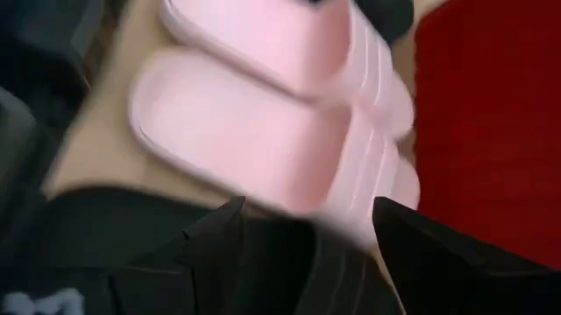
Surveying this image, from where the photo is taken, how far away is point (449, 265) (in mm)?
63

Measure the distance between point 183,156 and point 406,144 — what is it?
0.25 metres

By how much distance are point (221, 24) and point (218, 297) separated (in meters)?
0.21

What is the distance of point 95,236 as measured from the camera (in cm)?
16.5

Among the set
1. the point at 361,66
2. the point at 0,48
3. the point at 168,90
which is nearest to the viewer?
the point at 0,48

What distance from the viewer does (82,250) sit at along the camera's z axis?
161 mm

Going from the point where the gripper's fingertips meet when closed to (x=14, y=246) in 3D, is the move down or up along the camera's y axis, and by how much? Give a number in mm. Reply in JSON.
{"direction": "down", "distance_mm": 27}

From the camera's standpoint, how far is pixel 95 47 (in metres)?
0.17

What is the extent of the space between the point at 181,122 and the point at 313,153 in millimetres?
105

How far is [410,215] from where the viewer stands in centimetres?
8.5

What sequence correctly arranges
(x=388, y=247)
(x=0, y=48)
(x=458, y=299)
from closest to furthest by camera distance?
(x=458, y=299) → (x=388, y=247) → (x=0, y=48)

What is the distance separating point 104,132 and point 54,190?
4.4cm

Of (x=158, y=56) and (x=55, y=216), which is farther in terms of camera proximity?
(x=158, y=56)

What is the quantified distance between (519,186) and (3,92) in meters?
0.36

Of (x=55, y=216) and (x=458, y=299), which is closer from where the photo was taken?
(x=458, y=299)

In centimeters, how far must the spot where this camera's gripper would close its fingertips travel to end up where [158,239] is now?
12.0

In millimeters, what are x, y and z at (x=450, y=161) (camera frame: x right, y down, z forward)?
(171, 3, 285)

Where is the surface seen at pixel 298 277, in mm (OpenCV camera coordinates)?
(13, 92, 218)

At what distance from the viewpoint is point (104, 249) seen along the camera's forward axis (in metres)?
0.17

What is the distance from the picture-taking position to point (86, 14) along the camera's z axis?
0.540ft

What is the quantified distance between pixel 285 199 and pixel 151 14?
17.4 cm

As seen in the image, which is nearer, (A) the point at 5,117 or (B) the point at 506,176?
(A) the point at 5,117

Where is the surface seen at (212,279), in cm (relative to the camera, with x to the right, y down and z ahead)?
(-1.7, 2.9, 6.9)

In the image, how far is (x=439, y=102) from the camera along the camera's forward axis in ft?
1.05

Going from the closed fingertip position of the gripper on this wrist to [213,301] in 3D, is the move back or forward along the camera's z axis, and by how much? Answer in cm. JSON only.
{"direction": "back", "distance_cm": 3.9}

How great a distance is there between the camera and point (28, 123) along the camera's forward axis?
0.16m

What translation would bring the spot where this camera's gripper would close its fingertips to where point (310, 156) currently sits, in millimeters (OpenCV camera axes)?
(14, -21, 126)
